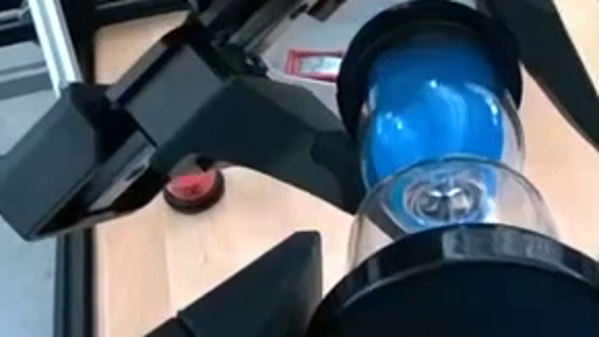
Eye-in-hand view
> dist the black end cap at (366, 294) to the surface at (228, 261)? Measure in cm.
42.2cm
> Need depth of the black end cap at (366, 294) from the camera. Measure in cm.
8.3cm
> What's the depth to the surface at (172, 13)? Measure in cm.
68.2cm
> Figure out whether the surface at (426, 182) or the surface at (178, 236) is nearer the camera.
The surface at (426, 182)
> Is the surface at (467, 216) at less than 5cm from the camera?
Nope
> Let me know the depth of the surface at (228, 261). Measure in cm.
49.8cm
